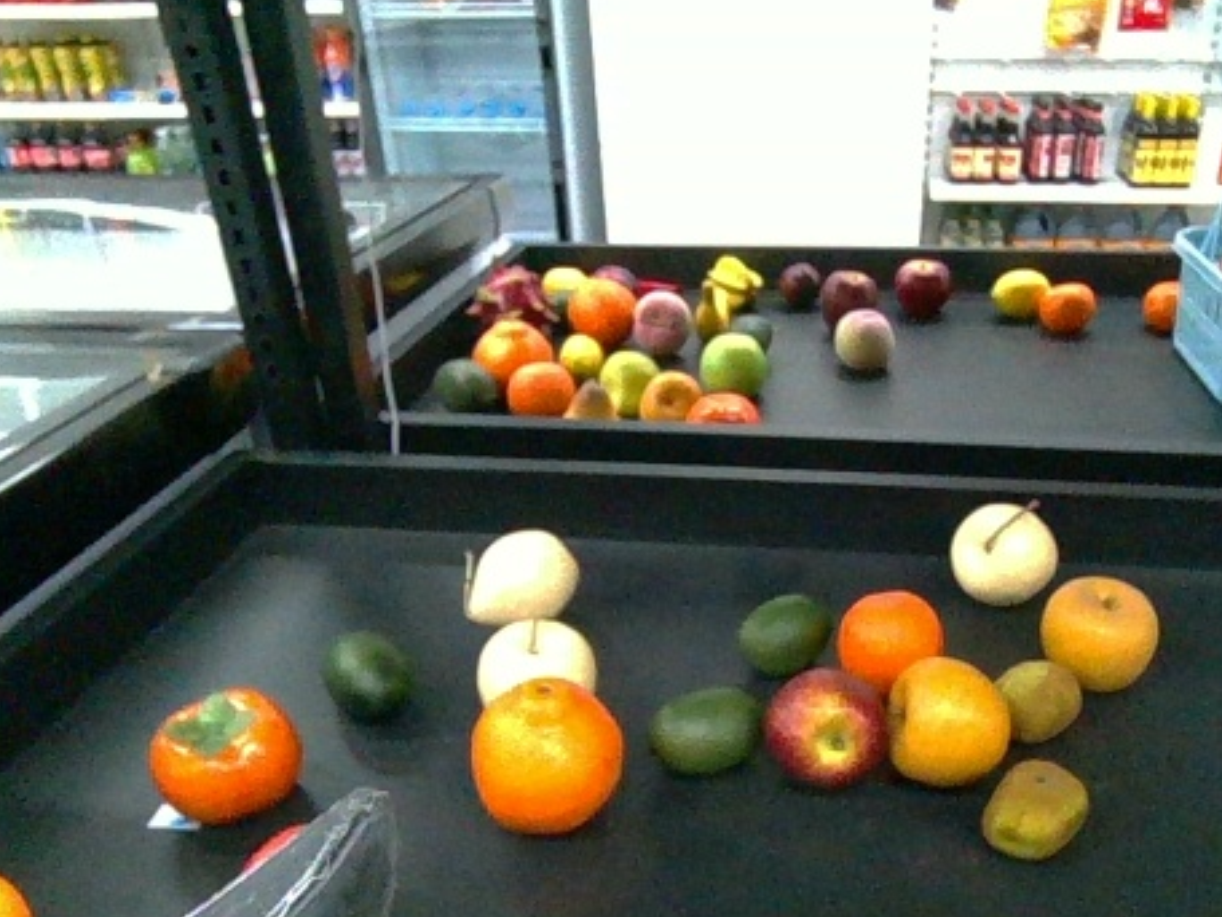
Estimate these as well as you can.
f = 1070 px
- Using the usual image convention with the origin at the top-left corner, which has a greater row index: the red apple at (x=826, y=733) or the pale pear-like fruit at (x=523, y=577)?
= the red apple
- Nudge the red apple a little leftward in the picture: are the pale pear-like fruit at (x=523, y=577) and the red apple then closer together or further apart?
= closer together
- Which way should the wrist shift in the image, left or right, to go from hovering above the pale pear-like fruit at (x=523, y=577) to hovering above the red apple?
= right
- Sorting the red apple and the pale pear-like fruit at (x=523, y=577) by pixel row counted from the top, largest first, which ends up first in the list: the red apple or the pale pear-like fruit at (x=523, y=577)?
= the red apple
